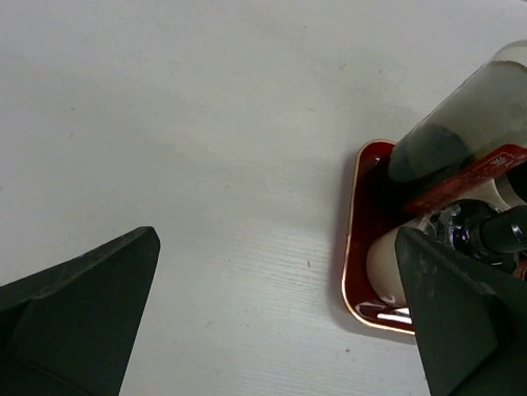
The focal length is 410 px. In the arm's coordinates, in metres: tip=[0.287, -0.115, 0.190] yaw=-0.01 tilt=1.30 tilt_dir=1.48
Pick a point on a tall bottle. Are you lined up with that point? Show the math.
Tall bottle: at (524, 102)
Going straight down, the gripper lands at: (214, 304)
Gap right in the image ≈ 0.140 m
Gap up in the image ≈ 0.088 m
Image right, in the arm's axes = (cos(yaw), sin(yaw)) = (cos(-0.01), sin(-0.01)) = (1.000, -0.010)
Image up, in the arm's axes = (-sin(yaw), cos(yaw)) = (0.010, 1.000)
Move = gap right · image right + gap up · image up = 0.140 · (1.000, -0.010) + 0.088 · (0.010, 1.000) = (0.141, 0.087) m
New position = tip + move = (0.287, -0.115) + (0.141, 0.087) = (0.428, -0.028) m
Distance to move = √(0.141² + 0.087²) = 0.166 m
Lined up (within 0.02 m)? 0.166 ≥ 0.02, so no
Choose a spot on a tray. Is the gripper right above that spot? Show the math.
Tray: at (371, 221)
Going straight down, the gripper lands at: (214, 304)
Gap right in the image ≈ 0.130 m
Gap up in the image ≈ 0.074 m
Image right, in the arm's axes = (cos(yaw), sin(yaw)) = (cos(-0.01), sin(-0.01)) = (1.000, -0.010)
Image up, in the arm's axes = (-sin(yaw), cos(yaw)) = (0.010, 1.000)
Move = gap right · image right + gap up · image up = 0.130 · (1.000, -0.010) + 0.074 · (0.010, 1.000) = (0.131, 0.073) m
New position = tip + move = (0.287, -0.115) + (0.131, 0.073) = (0.418, -0.042) m
Distance to move = √(0.131² + 0.073²) = 0.150 m
Lined up (within 0.02 m)? 0.150 ≥ 0.02, so no
